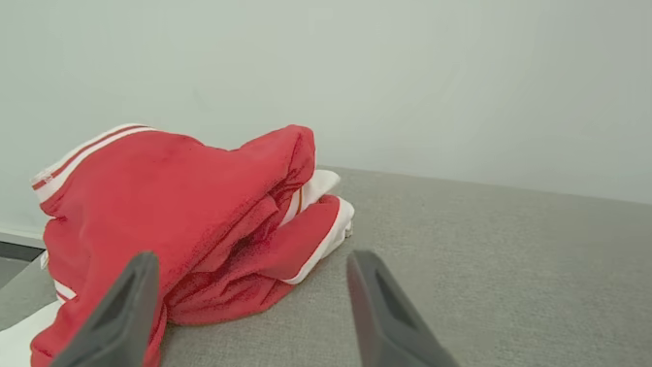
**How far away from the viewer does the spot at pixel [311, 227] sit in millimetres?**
322 millimeters or so.

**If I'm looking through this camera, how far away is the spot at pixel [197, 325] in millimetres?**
The spot at pixel [197, 325] sits about 293 millimeters away.

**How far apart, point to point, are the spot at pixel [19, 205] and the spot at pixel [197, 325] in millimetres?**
The distance is about 757 millimeters.

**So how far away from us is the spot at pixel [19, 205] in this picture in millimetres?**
Close to 844 millimeters.

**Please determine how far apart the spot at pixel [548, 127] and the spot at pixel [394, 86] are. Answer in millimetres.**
Looks like 206 millimeters.

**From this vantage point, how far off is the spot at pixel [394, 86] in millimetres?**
I'd estimate 680 millimeters.

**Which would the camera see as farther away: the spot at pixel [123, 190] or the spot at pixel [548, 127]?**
The spot at pixel [548, 127] is further away.

